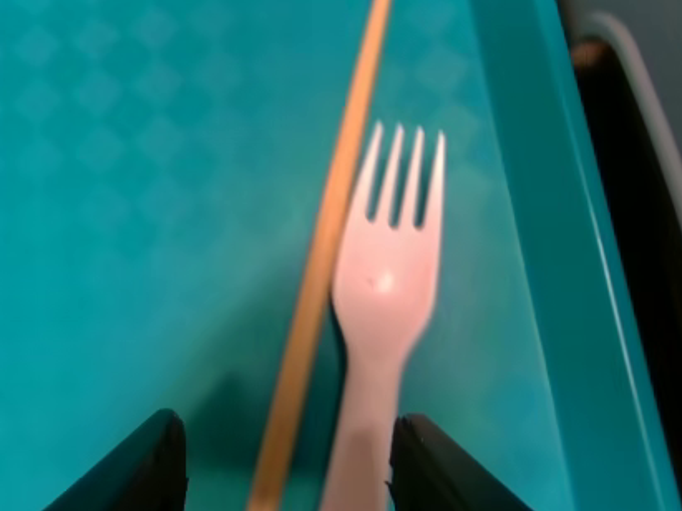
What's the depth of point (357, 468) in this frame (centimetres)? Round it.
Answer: 13
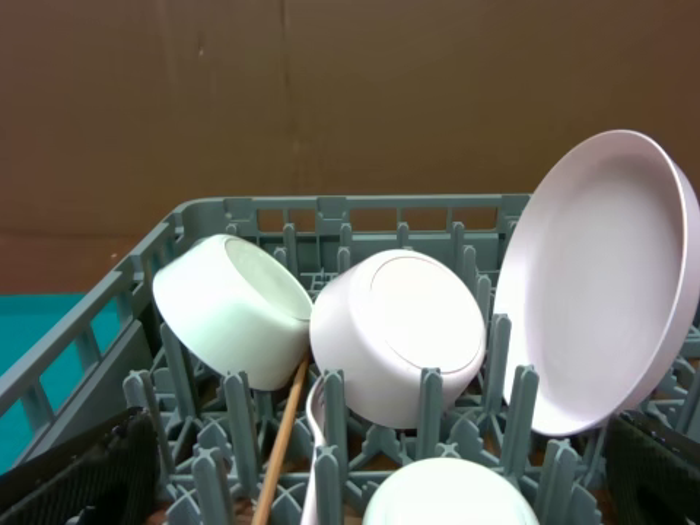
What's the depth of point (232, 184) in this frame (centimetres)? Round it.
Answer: 63
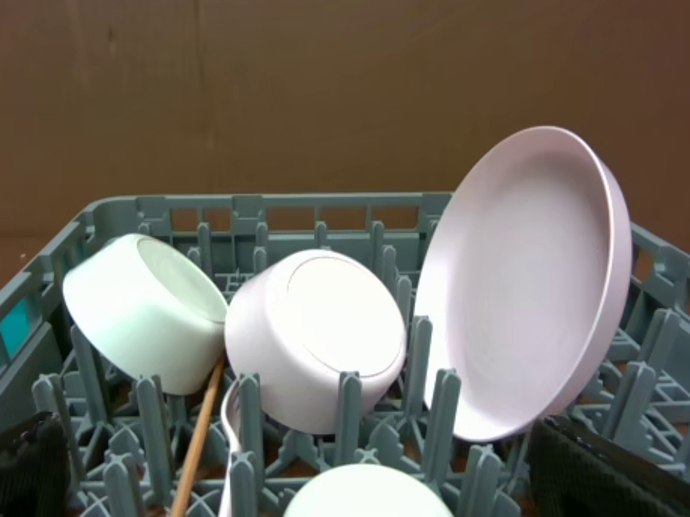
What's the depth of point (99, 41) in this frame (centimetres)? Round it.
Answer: 52
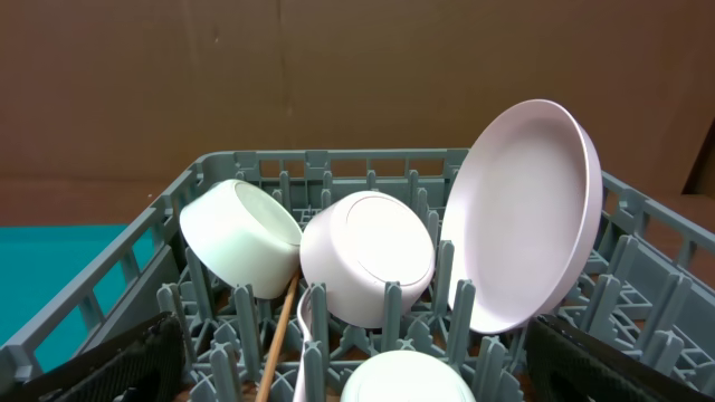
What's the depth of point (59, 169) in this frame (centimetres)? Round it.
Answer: 66
